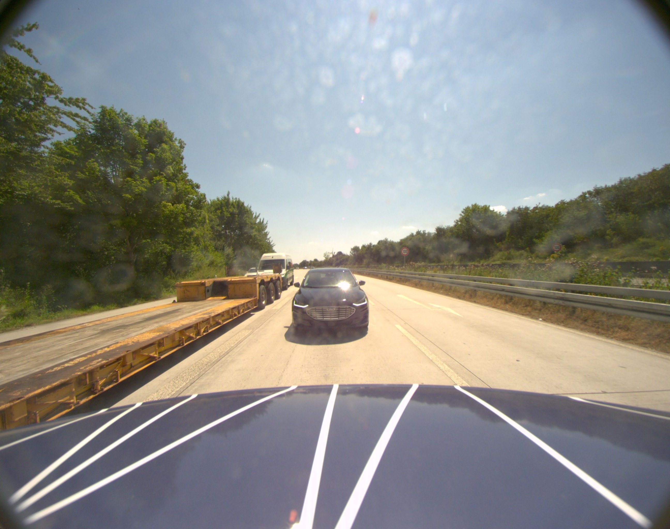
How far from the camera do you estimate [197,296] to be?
7823 mm

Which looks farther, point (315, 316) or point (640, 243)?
point (640, 243)

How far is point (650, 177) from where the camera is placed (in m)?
17.4

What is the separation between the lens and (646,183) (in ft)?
57.1

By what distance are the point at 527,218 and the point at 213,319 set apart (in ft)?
122

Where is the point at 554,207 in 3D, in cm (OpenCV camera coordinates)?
(2380, -650, 2563)

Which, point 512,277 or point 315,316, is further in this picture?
point 512,277

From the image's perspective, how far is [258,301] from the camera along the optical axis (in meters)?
8.19

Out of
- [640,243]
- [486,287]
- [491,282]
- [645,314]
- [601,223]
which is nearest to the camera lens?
[645,314]

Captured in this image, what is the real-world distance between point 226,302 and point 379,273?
19812 mm

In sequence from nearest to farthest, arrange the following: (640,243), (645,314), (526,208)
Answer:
(645,314)
(640,243)
(526,208)

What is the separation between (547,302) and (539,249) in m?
25.3

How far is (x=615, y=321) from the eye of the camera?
15.5 feet

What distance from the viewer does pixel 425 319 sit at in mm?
6995

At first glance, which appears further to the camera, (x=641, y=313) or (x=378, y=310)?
(x=378, y=310)

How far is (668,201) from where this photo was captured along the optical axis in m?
16.5

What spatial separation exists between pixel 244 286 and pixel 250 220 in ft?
101

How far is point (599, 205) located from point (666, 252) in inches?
260

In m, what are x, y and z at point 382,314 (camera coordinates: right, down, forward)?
(1.54, 1.56, 7.75)

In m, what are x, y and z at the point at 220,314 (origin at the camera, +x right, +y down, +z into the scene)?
(-2.88, 1.19, 5.85)

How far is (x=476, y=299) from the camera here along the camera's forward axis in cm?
935

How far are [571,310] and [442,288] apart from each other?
7.21 meters

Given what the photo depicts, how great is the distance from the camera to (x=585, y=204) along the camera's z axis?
21255 millimetres
